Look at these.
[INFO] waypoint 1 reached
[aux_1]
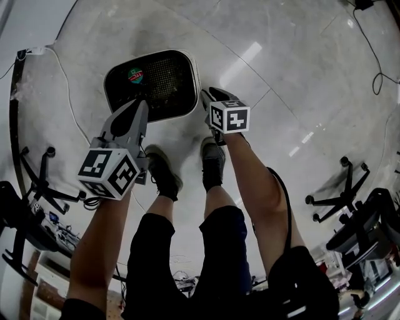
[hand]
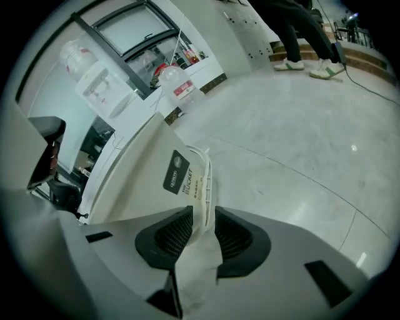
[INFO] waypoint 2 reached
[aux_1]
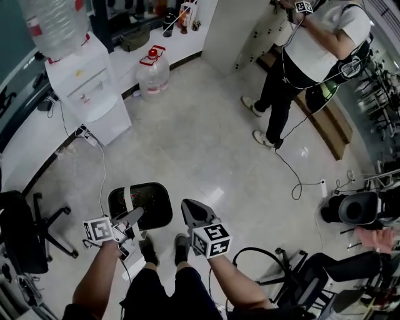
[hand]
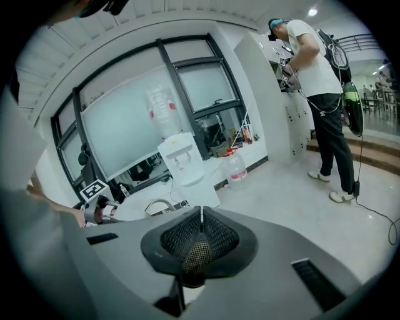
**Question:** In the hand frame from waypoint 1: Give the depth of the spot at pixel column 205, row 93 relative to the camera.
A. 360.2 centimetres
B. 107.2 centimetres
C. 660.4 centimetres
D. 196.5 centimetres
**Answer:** B. 107.2 centimetres

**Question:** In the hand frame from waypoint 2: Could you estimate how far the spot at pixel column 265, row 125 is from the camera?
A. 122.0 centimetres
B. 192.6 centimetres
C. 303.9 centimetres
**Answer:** A. 122.0 centimetres

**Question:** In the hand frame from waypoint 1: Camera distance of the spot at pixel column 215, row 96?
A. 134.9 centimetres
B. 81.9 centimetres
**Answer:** B. 81.9 centimetres

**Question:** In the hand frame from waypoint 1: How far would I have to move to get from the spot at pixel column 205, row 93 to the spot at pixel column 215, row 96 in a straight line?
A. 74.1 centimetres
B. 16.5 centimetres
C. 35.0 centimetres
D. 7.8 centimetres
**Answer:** C. 35.0 centimetres

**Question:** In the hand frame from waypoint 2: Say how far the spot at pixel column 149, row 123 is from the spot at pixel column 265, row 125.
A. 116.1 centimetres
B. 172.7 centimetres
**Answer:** B. 172.7 centimetres

